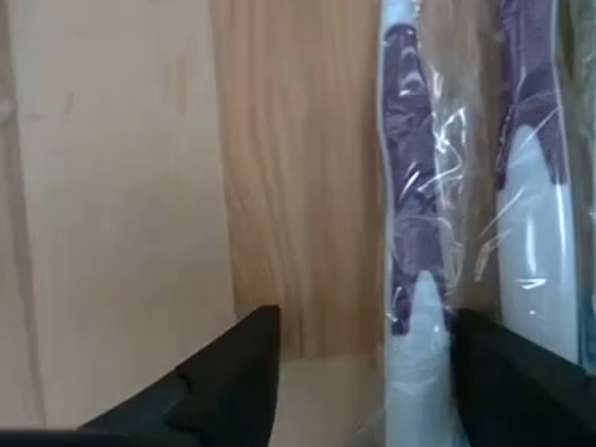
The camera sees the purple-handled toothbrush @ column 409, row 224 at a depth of 9.4 cm.
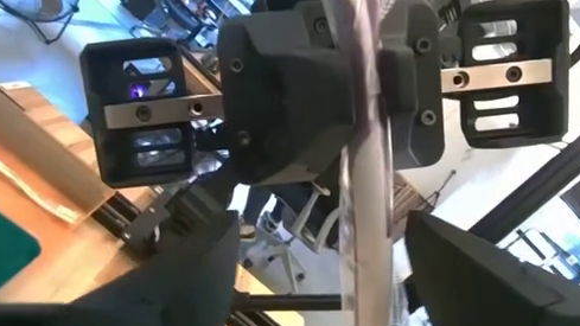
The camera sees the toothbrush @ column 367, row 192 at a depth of 8.3 cm.
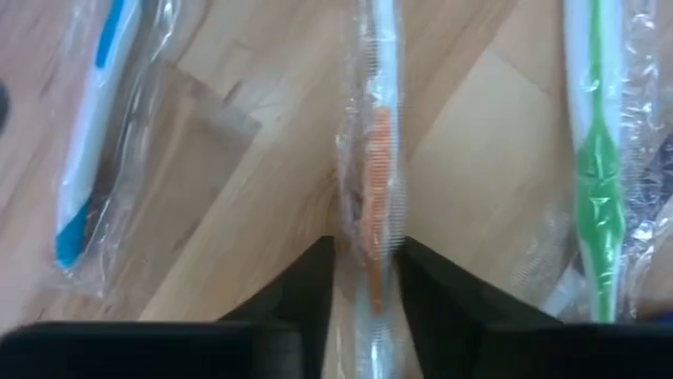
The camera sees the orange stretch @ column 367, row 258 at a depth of 9.2 cm.
